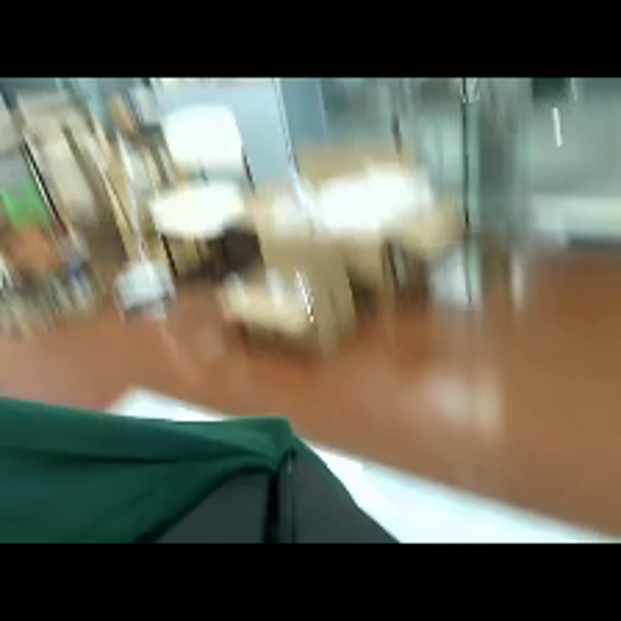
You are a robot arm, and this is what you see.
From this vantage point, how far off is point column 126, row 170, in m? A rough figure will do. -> approximately 2.76 meters
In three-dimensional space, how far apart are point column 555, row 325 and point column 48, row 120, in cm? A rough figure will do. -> approximately 231 centimeters
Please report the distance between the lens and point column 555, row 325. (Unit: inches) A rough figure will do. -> approximately 78 inches
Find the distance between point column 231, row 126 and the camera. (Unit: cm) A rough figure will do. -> approximately 261 centimeters
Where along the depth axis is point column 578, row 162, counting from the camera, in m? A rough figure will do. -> approximately 2.46 meters
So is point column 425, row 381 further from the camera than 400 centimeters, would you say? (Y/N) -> N
